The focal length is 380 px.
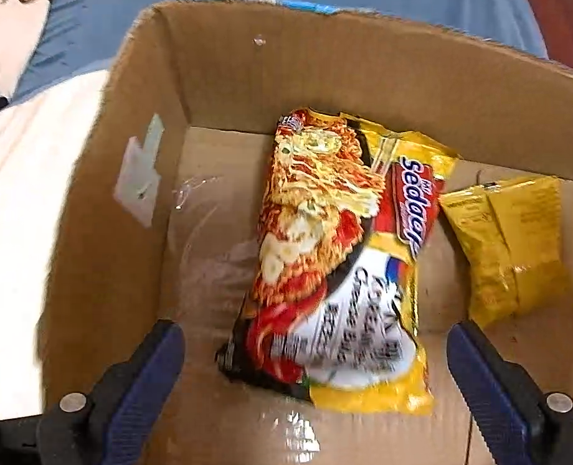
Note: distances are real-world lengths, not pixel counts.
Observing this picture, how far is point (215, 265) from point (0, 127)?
0.272 meters

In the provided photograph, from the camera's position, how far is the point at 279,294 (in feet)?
0.612

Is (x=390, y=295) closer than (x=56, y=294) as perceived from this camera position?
No

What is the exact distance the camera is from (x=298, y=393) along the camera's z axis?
0.190m

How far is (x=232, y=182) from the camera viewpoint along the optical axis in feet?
0.766

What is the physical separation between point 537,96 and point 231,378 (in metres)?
0.237

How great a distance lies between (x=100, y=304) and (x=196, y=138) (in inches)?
5.02

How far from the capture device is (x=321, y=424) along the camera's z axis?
20.5cm

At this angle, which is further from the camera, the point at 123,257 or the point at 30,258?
the point at 30,258

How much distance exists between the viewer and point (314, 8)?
0.473 feet

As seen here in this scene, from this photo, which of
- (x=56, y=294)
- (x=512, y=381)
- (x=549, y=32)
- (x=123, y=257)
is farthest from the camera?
(x=549, y=32)

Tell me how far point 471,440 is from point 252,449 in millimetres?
143

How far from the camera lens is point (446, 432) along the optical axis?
0.207 metres

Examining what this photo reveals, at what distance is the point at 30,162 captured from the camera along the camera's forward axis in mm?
239

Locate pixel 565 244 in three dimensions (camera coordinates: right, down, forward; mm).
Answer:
(211, 12, 235)

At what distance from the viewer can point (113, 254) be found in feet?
0.520

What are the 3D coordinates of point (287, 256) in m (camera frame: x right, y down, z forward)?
(0.000, 0.012, 0.190)

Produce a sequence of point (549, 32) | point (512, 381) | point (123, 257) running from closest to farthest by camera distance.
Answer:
1. point (512, 381)
2. point (123, 257)
3. point (549, 32)

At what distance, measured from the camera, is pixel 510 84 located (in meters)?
0.168

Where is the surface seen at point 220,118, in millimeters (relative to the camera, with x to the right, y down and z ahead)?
(-41, -70, 227)

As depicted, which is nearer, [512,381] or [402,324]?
[512,381]

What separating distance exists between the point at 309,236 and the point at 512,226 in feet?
0.419

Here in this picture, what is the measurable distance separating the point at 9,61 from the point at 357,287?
90.9cm
